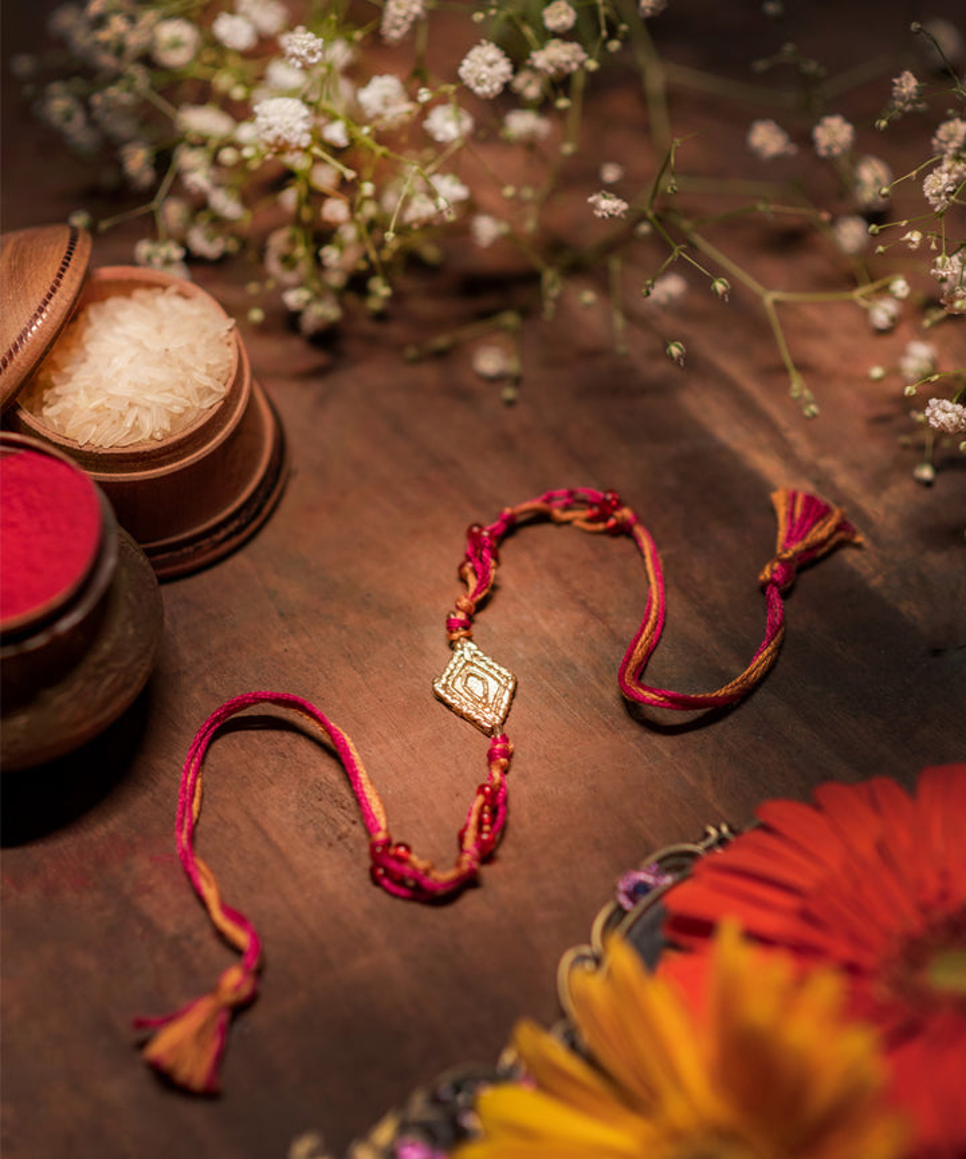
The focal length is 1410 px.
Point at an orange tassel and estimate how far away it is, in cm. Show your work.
Pixel: (199, 1033)
Edges: (167, 1076), (246, 970)
Size in the image = sqrt((246 - 167)^2 + (1076 - 970)^2) = 132 px
Actual size ≈ 2.6 cm
Depth = focal length * actual size / size in the image = 1410 * 2.6 / 132 = 27.8 cm
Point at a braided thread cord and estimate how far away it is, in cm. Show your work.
Pixel: (485, 816)
Edges: (141, 1020), (807, 494)
Size in the image = sqrt((807 - 141)^2 + (1020 - 494)^2) = 849 px
Actual size ≈ 18.2 cm
Depth = focal length * actual size / size in the image = 1410 * 18.2 / 849 = 30.2 cm
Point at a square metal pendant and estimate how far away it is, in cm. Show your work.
Pixel: (476, 687)
Edges: (454, 649), (501, 727)
Size in the image = sqrt((501 - 454)^2 + (727 - 649)^2) = 91 px
Actual size ≈ 2.0 cm
Depth = focal length * actual size / size in the image = 1410 * 2.0 / 91 = 31.0 cm
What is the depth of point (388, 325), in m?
0.378
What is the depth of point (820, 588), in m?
0.335
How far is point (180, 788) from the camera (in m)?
0.304
